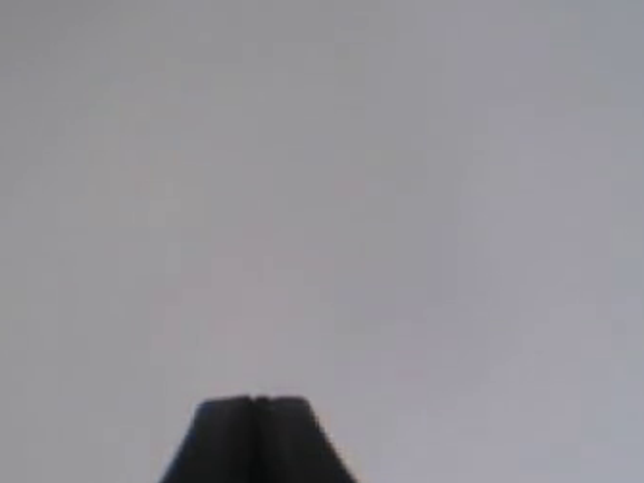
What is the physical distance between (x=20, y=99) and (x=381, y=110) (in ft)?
0.765

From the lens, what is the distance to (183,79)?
1.956ft

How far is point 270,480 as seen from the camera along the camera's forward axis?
95mm

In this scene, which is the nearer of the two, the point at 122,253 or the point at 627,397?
the point at 122,253

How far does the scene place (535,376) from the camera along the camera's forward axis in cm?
67.0

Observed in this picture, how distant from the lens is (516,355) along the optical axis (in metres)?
0.664

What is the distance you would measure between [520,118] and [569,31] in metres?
0.062

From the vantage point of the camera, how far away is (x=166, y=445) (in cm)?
64.8

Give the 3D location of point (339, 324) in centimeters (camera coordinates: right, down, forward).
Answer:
(1.1, 5.5, 64.1)

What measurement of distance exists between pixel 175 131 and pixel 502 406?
29.3 centimetres

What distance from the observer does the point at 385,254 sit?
635 mm

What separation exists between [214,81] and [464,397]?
0.274 m

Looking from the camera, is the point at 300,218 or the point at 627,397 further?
the point at 627,397

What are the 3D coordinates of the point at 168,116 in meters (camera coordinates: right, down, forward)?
(-0.099, -0.081, 0.603)

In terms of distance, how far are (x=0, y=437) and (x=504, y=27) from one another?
0.426 m

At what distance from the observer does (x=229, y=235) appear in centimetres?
62.5

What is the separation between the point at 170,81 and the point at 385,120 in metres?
0.141

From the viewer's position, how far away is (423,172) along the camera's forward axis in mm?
626

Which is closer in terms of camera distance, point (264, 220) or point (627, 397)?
point (264, 220)

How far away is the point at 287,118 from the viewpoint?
0.607 meters

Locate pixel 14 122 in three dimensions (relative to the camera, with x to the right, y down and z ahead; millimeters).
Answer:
(-199, -77, 598)
